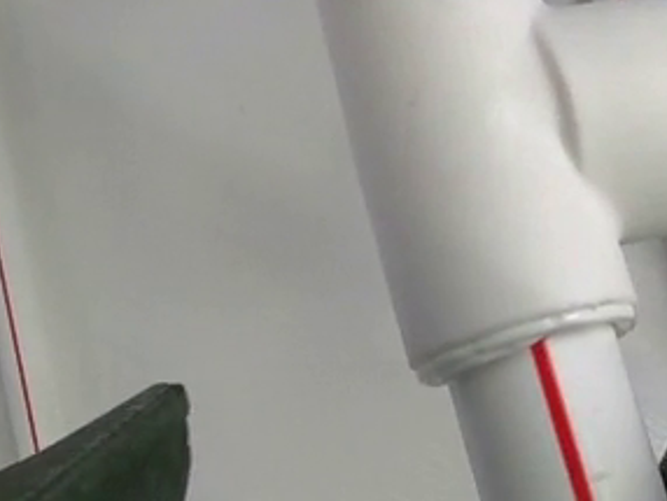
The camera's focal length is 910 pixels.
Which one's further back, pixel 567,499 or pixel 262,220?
Between pixel 567,499 and pixel 262,220, the object deeper in the scene is pixel 262,220.
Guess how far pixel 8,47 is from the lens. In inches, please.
The camera sees pixel 8,47 at a depth of 23.4 inches.
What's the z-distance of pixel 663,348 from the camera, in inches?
Relative to the camera, pixel 663,348 sits at a depth of 19.8 inches.
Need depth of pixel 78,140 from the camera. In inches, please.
Looking through the camera, pixel 78,140 is about 22.5 inches away.
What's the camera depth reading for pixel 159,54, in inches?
The camera depth at pixel 159,54 is 23.1 inches.
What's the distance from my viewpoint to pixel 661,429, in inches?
From the lens, pixel 661,429 is about 19.2 inches away.
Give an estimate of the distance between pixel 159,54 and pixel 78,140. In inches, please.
The vector from pixel 159,54 to pixel 78,140 has a length of 2.9 inches.
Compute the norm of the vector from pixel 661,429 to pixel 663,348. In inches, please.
From pixel 661,429 to pixel 663,348 it is 1.9 inches.
